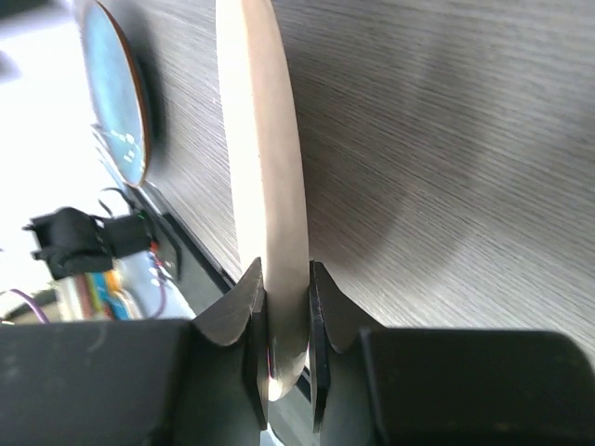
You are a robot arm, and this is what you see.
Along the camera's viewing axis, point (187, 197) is 420 millimetres out.
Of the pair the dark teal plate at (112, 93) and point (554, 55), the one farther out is the dark teal plate at (112, 93).
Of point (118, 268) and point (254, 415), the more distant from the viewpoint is point (118, 268).
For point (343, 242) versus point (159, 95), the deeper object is point (159, 95).
